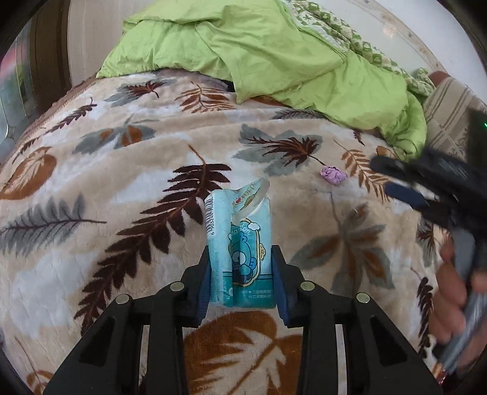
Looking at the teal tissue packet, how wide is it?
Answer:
Around 38 millimetres across.
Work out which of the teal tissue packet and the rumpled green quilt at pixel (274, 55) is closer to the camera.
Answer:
Should be the teal tissue packet.
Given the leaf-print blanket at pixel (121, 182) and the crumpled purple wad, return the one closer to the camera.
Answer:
I'd say the leaf-print blanket.
